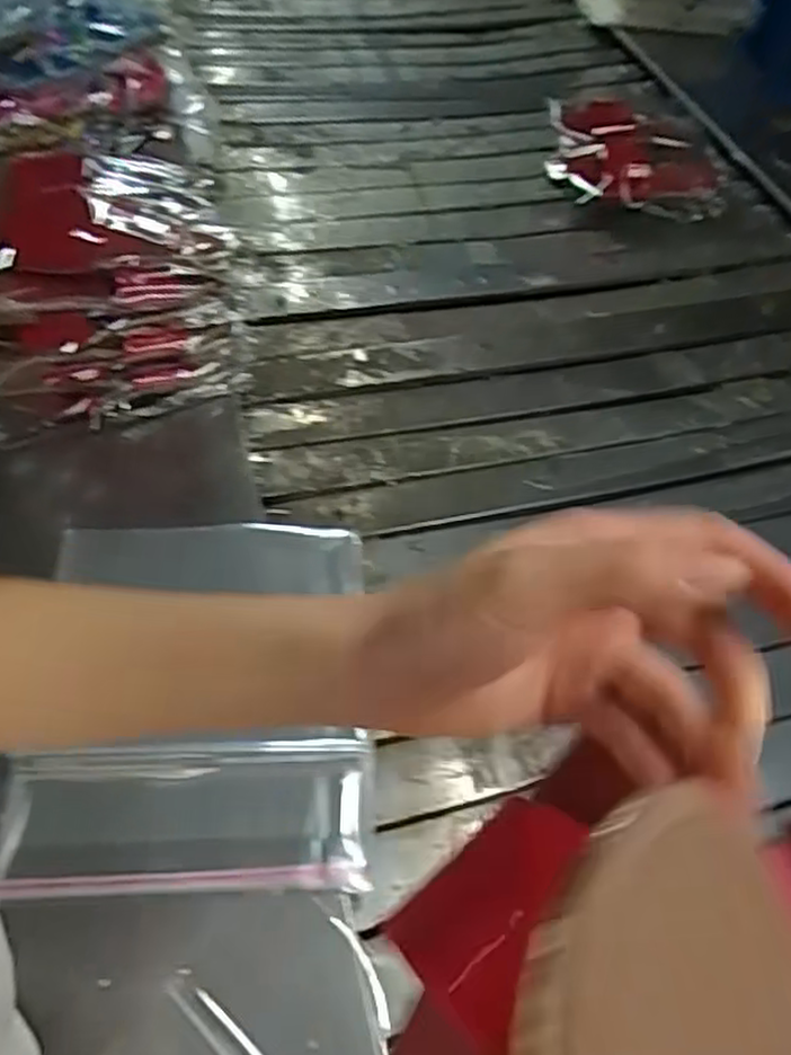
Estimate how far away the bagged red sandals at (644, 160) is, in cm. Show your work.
Endpoints: (544, 161), (723, 190)
Real size ≈ 25.7 cm
Size in the image = √((723 - 544)² + (190 - 161)²) = 181 px
Focal length ≈ 790 px
Depth = focal length · real size / size in the image = 790 · 25.7 / 181 = 112.2 cm
